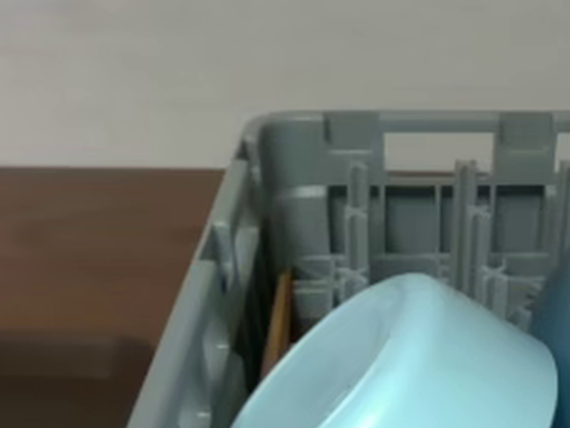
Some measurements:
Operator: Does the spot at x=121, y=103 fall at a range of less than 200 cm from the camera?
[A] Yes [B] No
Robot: A
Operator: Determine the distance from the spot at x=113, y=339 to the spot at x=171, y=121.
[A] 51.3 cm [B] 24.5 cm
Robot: B
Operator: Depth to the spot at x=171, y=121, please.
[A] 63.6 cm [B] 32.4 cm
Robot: A
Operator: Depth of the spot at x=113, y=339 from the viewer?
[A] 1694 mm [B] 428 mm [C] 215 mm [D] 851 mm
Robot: B
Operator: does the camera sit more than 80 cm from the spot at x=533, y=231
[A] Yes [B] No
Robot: B
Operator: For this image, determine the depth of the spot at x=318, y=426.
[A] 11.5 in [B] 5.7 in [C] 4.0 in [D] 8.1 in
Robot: D
